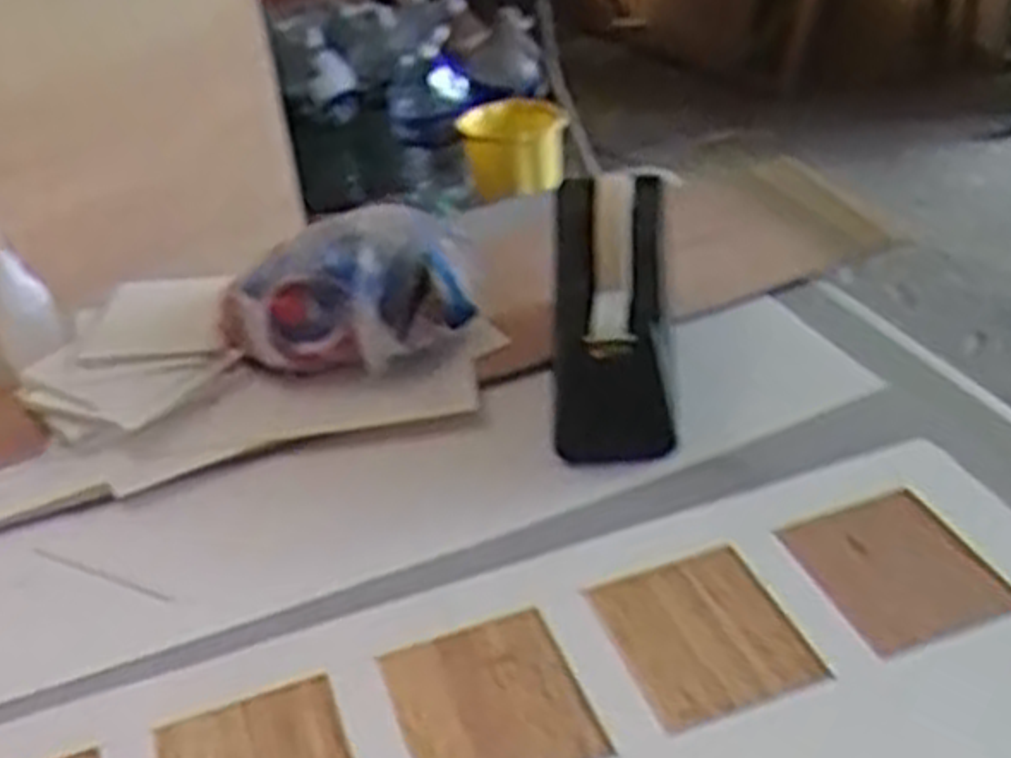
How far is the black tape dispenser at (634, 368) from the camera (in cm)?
80.0
